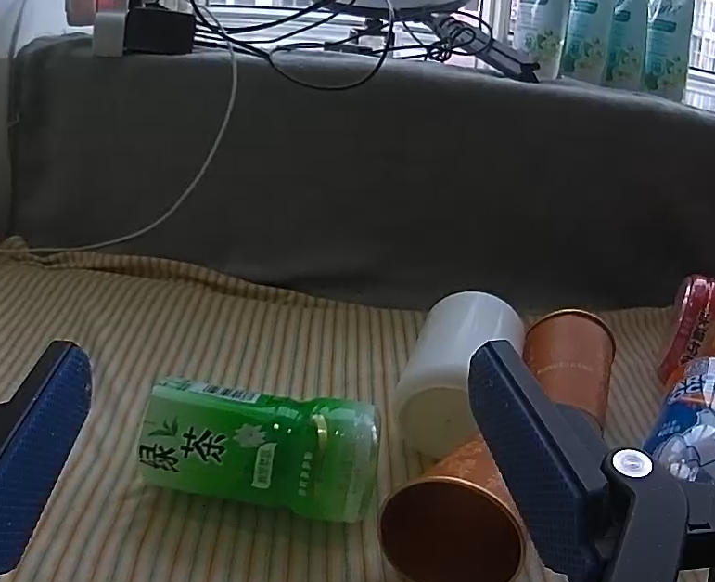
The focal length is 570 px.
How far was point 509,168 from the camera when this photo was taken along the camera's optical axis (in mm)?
502

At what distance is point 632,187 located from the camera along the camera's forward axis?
20.33 inches

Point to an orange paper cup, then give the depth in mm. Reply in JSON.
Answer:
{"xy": [450, 524], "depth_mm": 274}

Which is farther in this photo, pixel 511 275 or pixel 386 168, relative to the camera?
pixel 511 275

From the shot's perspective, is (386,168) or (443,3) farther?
(443,3)

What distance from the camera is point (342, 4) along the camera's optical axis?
672 mm

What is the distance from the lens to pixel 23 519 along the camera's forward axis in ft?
0.25

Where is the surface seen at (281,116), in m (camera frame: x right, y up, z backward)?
(-0.064, 0.148, -0.468)

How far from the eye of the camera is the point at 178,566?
0.809 feet

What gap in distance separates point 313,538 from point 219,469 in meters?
0.06

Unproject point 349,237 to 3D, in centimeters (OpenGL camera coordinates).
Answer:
(-0.8, 4.9, -51.9)

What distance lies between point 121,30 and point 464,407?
419 mm

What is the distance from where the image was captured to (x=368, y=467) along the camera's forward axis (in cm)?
26.4

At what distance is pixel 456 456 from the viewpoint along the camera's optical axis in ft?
0.88

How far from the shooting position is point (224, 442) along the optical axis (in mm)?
266

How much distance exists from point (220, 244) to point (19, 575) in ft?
1.17

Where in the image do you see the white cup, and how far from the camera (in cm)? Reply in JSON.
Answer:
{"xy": [454, 367], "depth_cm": 31.5}

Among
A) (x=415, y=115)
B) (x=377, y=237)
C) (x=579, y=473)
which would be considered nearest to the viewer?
(x=579, y=473)

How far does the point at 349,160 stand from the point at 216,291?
0.17 metres
